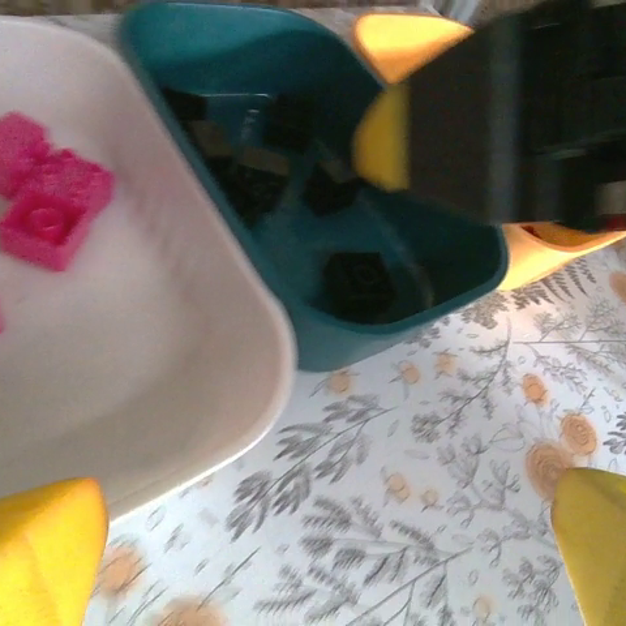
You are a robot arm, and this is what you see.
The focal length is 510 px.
Query: What left-right shift would put the TCP in line with the pink lego at (11, 144)? Round it. Reply in plain English.
Result: The side offset from the fingertips to the pink lego at (11, 144) works out to 15 centimetres left.
Query: Give the horizontal offset in the image from the fingertips to the white tray at (138, 368). Round it. Reply in plain English.
Result: The left-right offset of the white tray at (138, 368) with respect to the end effector is 9 centimetres left.
Query: For the fingertips to meet the dark teal tray at (243, 55), what sideways, vertical and forward/back shift is required? Round it. Reply in plain English.
Result: From the current fingertip position, the dark teal tray at (243, 55) is reached by moving 6 centimetres left, 8 centimetres up and 32 centimetres forward.
Query: In the wrist-mounted camera's frame, is an up or a down shift needed to point at the pink lego at (11, 144)? Reply in plain English.
Result: For the jaws to point directly at the pink lego at (11, 144), the camera frame direction is up.
